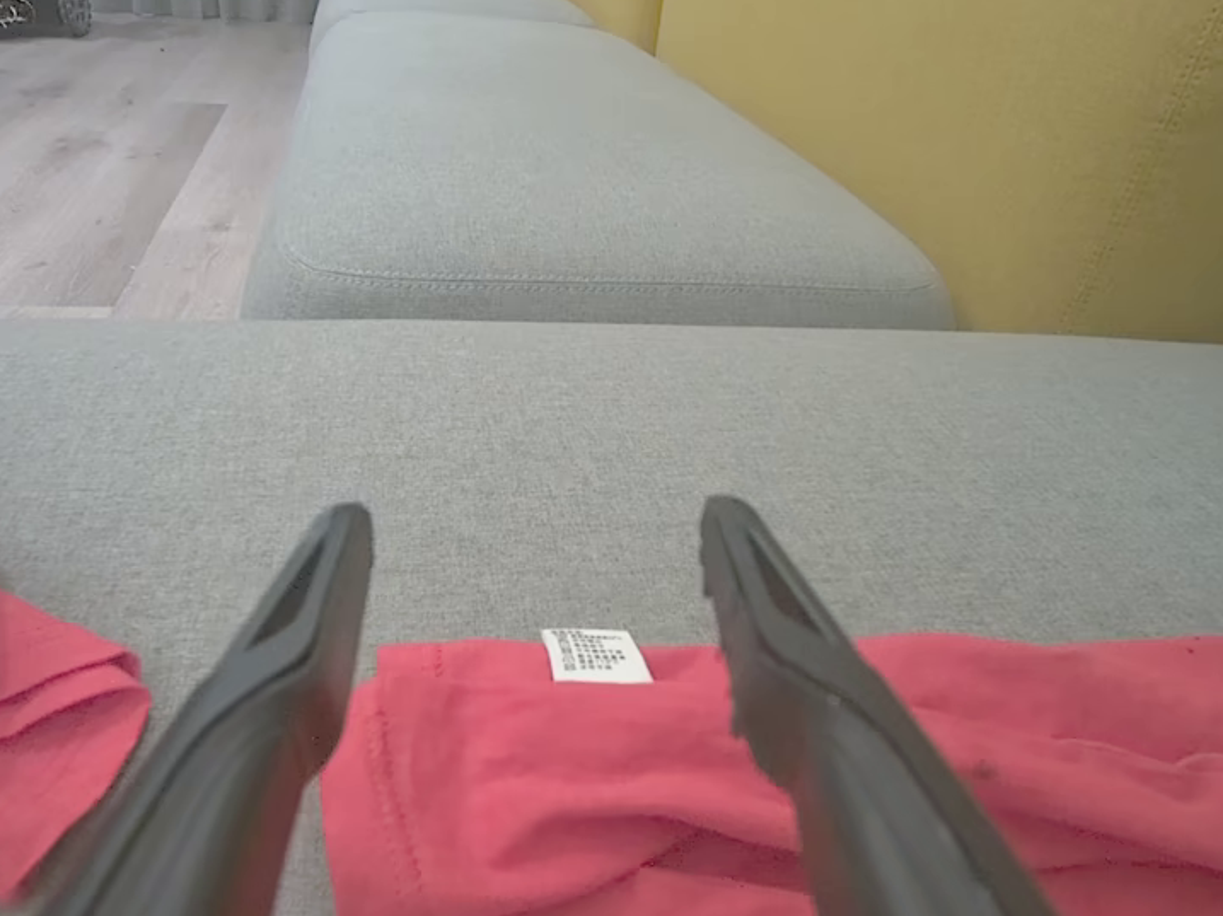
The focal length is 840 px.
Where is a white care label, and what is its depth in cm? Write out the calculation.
Pixel: (594, 654)
Opposite edges: (549, 654), (641, 657)
Size in pixels = √((641 - 549)² + (657 - 654)²) = 92 px
Physical size ≈ 2.5 cm
Depth = focal length × physical size / size in pixels = 840 × 2.5 / 92 = 22.8 cm
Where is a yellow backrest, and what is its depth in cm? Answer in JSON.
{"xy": [1124, 31], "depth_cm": 56.3}
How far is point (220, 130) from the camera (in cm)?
198.7
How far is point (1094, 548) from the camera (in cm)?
29.9
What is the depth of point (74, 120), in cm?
194.0
